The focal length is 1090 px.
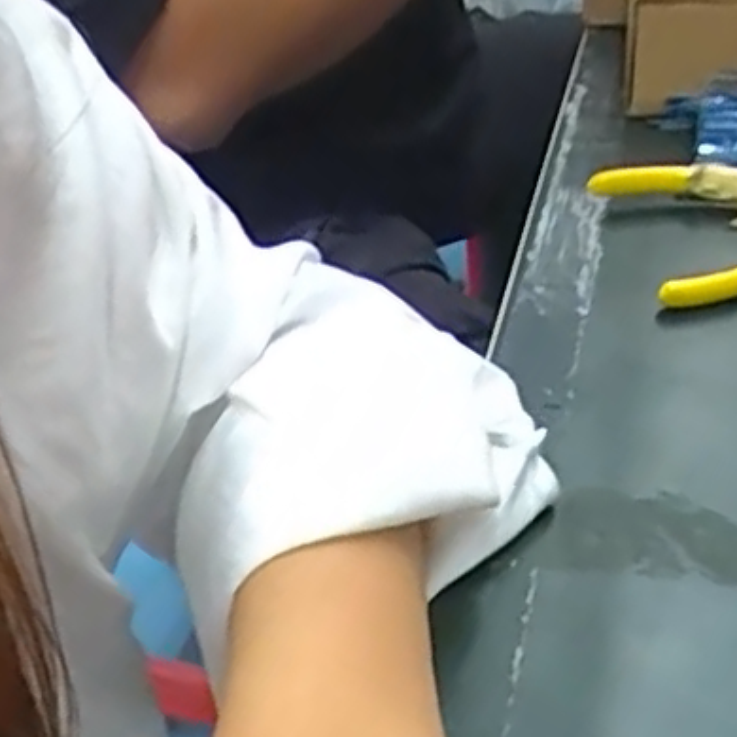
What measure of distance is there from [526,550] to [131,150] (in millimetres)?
145

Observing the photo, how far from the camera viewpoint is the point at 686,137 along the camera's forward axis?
51.3 centimetres

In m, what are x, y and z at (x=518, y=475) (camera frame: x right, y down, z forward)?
(0.041, 0.029, 0.296)

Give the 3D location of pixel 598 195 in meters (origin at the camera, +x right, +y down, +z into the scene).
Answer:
(0.094, -0.069, 0.457)

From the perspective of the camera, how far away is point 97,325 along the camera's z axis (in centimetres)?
24.9

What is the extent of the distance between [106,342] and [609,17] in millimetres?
443

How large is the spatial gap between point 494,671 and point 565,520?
0.059 meters

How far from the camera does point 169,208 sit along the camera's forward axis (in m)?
0.270

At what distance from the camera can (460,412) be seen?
28.6 centimetres

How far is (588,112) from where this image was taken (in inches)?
21.44

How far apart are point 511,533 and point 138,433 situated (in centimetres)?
10.5

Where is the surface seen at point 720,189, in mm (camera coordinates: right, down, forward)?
(140, -69, 445)

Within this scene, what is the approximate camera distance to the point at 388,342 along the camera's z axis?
30.2cm

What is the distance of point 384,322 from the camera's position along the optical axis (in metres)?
0.310

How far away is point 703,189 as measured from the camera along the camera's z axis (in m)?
0.448

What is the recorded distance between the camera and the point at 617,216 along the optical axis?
463mm
